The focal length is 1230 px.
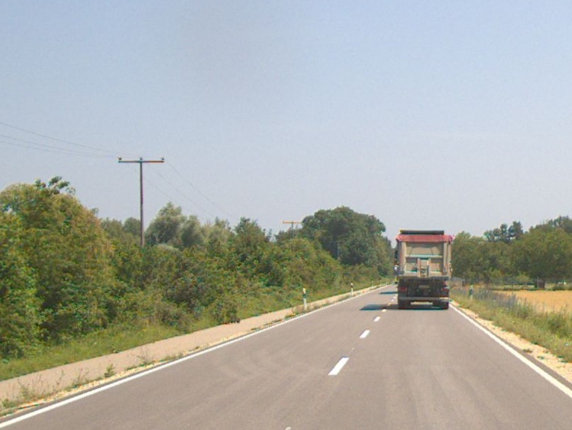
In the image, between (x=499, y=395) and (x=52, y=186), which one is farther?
(x=52, y=186)

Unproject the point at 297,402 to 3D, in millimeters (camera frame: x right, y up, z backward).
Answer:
(143, -2216, -15375)

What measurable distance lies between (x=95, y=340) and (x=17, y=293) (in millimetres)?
3595

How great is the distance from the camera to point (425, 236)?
57.5 metres

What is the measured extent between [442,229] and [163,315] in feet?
84.0

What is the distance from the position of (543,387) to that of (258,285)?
6131cm

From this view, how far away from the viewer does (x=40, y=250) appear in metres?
32.3

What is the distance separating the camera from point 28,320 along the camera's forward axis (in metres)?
29.9

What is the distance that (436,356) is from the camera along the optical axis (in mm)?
23838

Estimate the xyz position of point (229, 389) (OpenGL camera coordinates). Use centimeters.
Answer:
(-80, -237, -1778)

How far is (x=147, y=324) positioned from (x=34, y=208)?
849 centimetres

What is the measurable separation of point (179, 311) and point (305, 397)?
28907 mm

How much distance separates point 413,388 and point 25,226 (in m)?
18.1

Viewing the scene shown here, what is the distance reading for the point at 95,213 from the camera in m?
36.0

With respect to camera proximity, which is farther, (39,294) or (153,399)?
(39,294)

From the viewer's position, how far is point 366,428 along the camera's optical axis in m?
12.5

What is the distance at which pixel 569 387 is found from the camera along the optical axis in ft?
55.7

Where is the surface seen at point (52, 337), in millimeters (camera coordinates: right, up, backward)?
(-6117, -3090, -33496)

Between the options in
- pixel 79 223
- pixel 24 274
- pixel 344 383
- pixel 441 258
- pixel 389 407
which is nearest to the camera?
pixel 389 407

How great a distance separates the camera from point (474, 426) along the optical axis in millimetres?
12770

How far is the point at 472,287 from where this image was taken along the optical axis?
63.6m

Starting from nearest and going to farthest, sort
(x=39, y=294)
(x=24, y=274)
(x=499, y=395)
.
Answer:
(x=499, y=395) → (x=24, y=274) → (x=39, y=294)

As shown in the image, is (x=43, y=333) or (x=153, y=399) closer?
(x=153, y=399)
